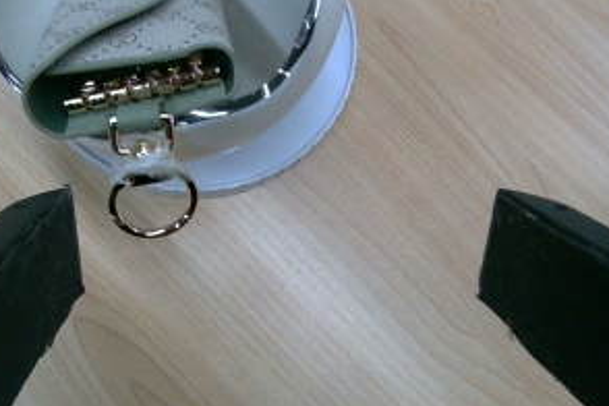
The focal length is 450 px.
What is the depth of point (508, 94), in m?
0.255
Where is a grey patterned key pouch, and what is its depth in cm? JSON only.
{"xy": [133, 56], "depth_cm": 13.0}
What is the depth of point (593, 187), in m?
0.247
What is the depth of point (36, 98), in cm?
13.1
